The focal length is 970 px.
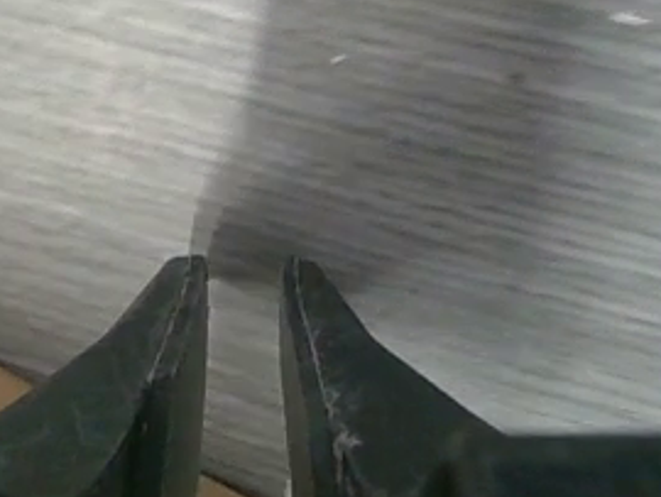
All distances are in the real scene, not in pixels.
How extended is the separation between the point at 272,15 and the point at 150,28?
0.062 feet

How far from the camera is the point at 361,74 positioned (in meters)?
0.132

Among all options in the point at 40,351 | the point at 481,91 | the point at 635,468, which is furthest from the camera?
the point at 40,351

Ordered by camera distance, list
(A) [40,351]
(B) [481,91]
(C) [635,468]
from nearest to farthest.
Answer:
(C) [635,468] → (B) [481,91] → (A) [40,351]

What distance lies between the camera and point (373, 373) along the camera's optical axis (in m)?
0.099

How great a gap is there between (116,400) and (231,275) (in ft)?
0.218

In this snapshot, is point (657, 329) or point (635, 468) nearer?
point (635, 468)

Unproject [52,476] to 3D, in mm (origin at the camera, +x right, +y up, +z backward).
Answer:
(-20, -16, -70)

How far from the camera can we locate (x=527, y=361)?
0.490 ft

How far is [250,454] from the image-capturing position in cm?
17.5

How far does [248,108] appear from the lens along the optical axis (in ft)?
0.456

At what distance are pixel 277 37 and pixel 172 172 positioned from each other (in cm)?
2.9

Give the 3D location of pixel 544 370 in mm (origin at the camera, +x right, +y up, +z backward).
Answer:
(32, -18, -150)

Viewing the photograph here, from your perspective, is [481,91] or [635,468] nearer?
[635,468]

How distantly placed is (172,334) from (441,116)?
48 millimetres

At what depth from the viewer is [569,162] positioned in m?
0.131

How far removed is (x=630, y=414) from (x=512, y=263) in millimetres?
30

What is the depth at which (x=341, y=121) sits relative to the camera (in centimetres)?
13.6

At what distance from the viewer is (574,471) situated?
0.116 feet

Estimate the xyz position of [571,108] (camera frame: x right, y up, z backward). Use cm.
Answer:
(3.1, 1.8, -12.7)

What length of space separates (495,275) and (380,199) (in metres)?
0.020

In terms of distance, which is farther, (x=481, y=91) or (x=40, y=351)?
(x=40, y=351)

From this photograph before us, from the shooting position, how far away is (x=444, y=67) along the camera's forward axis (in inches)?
5.06
